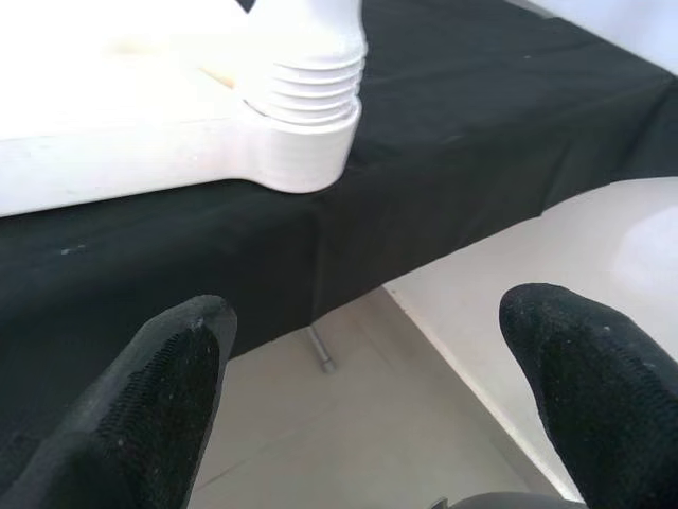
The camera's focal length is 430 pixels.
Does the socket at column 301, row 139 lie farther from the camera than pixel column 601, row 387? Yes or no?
Yes

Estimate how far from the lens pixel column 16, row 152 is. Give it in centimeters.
Looks like 17.8 centimeters.

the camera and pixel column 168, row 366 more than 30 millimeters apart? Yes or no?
Yes

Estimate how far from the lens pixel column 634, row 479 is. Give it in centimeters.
6.2 centimeters from the camera.

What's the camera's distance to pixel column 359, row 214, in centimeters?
About 26.2 centimeters.

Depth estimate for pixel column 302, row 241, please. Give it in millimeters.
Roughly 244 millimeters.

